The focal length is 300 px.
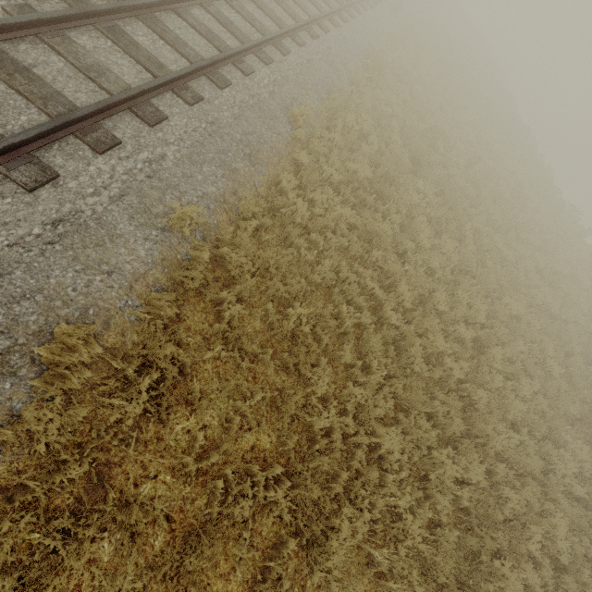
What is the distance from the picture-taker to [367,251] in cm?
757

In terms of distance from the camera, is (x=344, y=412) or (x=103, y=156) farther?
(x=344, y=412)

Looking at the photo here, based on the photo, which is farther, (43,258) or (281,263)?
(281,263)

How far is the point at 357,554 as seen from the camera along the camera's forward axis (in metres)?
4.39

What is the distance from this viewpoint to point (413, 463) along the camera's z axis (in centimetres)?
548

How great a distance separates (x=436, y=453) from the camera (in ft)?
17.1

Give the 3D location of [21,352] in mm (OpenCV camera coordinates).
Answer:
(-2803, 581, 3025)

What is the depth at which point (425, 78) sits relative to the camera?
1512cm

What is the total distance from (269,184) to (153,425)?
5.07 metres

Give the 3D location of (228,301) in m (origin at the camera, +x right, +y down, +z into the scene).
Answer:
(-1.07, 0.08, 4.66)

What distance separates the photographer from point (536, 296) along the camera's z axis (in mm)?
10742

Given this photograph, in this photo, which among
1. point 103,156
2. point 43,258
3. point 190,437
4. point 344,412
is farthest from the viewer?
point 344,412

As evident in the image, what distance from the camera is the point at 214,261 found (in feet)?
16.8

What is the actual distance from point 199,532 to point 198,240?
13.0 ft

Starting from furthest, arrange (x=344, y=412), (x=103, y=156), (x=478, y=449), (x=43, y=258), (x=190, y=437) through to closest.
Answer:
(x=478, y=449) → (x=344, y=412) → (x=103, y=156) → (x=190, y=437) → (x=43, y=258)

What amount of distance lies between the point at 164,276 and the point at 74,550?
3.16 m

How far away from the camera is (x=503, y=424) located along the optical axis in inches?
275

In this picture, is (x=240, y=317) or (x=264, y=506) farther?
(x=240, y=317)

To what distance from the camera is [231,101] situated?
6.22 m

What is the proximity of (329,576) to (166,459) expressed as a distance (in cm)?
253

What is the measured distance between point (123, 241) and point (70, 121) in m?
1.73
